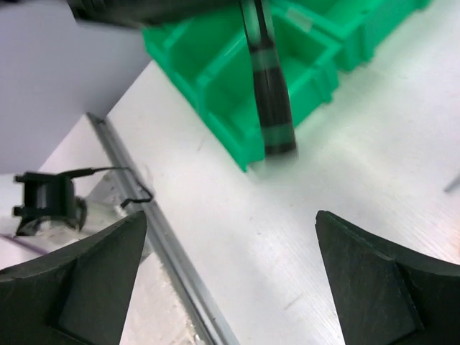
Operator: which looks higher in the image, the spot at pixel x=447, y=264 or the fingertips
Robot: In the image, the fingertips appear higher than the spot at pixel x=447, y=264.
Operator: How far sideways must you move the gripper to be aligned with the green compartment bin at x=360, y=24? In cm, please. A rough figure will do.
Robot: Estimate: 14 centimeters right.
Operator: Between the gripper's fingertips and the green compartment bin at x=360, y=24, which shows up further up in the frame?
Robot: The green compartment bin at x=360, y=24 is further up in the frame.
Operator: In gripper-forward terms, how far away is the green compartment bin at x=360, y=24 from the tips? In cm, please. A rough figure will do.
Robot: 23 centimeters forward.
